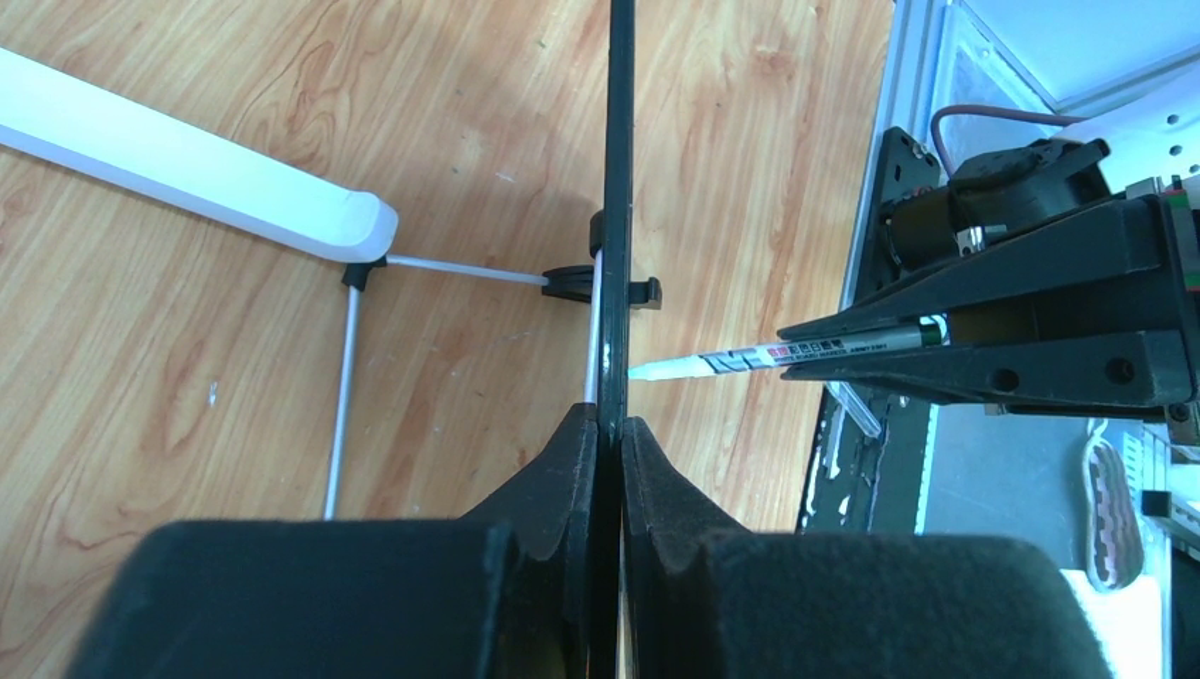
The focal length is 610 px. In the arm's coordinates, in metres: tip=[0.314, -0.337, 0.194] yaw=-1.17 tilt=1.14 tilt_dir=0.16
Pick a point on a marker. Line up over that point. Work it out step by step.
Marker: pixel (902, 338)
Where the gripper would land: (441, 443)
Offset right in the image ≈ 0.138 m
Offset up in the image ≈ 0.041 m
Image right, in the arm's axes = (cos(yaw), sin(yaw)) = (cos(-1.17), sin(-1.17)) = (0.390, -0.921)
Image up, in the arm's axes = (-sin(yaw), cos(yaw)) = (0.921, 0.390)
Move = offset right × image right + offset up × image up = 0.138 × (0.390, -0.921) + 0.041 × (0.921, 0.390) = (0.092, -0.111) m
Target = tip + move = (0.314, -0.337) + (0.092, -0.111) = (0.406, -0.448) m
Distance to move = √(0.092² + (-0.111)²) = 0.144 m
Lined up to begin with (within 0.02 m)? 0.144 ≥ 0.02, so no
